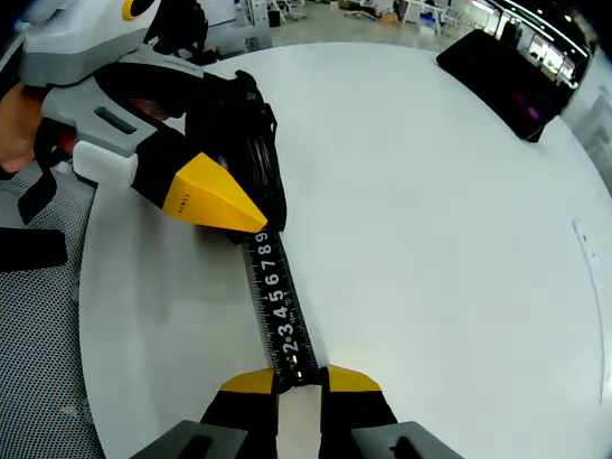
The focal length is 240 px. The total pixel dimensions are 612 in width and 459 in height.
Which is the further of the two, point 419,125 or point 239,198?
point 419,125

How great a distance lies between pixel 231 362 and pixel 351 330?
7.8 cm

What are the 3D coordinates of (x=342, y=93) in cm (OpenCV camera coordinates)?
(4.3, -16.0, 24.4)

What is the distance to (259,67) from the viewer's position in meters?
0.297

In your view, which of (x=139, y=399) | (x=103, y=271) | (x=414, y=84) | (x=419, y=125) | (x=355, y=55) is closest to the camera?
(x=139, y=399)

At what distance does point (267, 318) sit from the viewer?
11.3 centimetres

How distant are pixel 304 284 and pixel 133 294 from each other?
0.135 meters

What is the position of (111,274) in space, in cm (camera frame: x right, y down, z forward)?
(-17.1, 3.5, 15.4)

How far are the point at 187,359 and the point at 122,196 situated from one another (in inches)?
7.22

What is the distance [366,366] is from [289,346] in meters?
0.054

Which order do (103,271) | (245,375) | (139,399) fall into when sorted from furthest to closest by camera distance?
(103,271)
(139,399)
(245,375)

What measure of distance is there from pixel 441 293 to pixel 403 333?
0.040 meters

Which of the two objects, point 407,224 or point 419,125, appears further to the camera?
point 419,125

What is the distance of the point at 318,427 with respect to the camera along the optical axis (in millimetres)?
104

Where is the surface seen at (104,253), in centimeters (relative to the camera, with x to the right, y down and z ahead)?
(-19.0, 1.7, 16.4)

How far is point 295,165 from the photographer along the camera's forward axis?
19.3 cm

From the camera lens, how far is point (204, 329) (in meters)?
0.134

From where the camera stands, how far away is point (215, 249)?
161 mm

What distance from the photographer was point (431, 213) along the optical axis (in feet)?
0.554

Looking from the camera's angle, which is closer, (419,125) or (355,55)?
(419,125)

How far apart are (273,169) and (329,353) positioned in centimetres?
11.2

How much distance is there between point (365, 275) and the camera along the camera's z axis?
14.8cm

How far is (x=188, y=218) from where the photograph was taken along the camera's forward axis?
0.344ft
